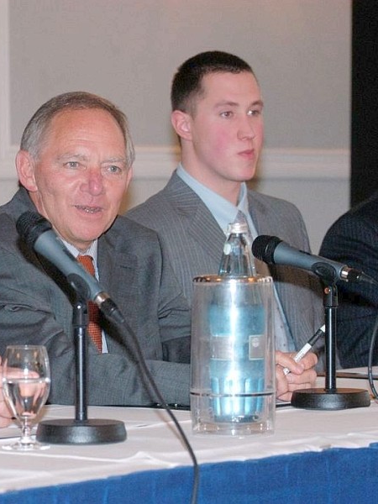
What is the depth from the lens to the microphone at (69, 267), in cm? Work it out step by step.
Edges: (17, 219), (123, 317)
True size across the line of sight ≈ 20.3 cm
Size in the image = √((123 - 17)² + (317 - 219)²) = 144 px
Focal length ≈ 2460 px
Distance = focal length × true size / size in the image = 2460 × 20.3 / 144 = 346.8 cm
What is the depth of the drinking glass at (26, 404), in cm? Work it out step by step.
Edges: (25, 344), (25, 450)
True size across the line of sight ≈ 14.9 cm
Size in the image = 450 - 344 = 106 px
Distance = focal length × true size / size in the image = 2460 × 14.9 / 106 = 345.8 cm
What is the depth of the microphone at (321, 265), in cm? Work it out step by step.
Edges: (257, 236), (375, 283)
True size across the line of sight ≈ 20.2 cm
Size in the image = √((375 - 257)² + (283 - 236)²) = 127 px
Distance = focal length × true size / size in the image = 2460 × 20.2 / 127 = 391.3 cm
